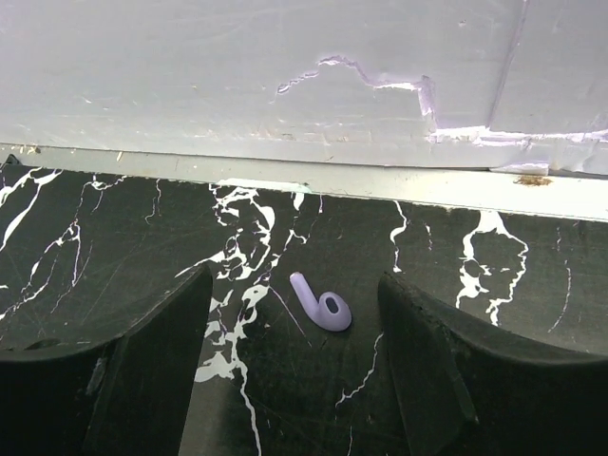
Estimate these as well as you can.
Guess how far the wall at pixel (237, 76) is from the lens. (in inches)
Maybe 6.6 inches.
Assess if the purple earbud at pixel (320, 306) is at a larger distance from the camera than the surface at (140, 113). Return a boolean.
false
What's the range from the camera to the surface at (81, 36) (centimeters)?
Maybe 16.5 centimeters.
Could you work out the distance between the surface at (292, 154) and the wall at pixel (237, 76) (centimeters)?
roughly 5.2 centimeters
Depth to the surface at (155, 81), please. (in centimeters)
Approximately 18.2 centimeters.
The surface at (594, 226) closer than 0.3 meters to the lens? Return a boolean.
true
